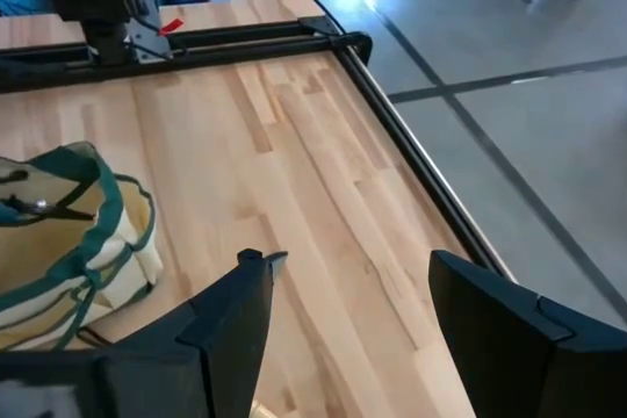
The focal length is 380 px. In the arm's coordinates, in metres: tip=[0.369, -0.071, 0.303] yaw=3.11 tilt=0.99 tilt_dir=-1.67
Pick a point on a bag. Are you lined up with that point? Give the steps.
Bag: at (67, 288)
Going straight down, the gripper lands at: (301, 414)
Gap right in the image: about -0.179 m
Gap up in the image: about 0.060 m
Image right, in the arm's axes = (cos(yaw), sin(yaw)) = (cos(3.11), sin(3.11)) = (-1.000, 0.032)
Image up, in the arm's axes = (-sin(yaw), cos(yaw)) = (-0.032, -1.000)
Move = gap right * image right + gap up * image up = -0.179 * (-1.000, 0.032) + 0.060 * (-0.032, -1.000) = (0.177, -0.066) m
Goal = tip + move = (0.369, -0.071) + (0.177, -0.066) = (0.546, -0.137) m
Distance to move = sqrt(0.177^2 + (-0.066)^2) = 0.189 m
Lined up (within 0.02 m)? 0.189 >= 0.02, so no
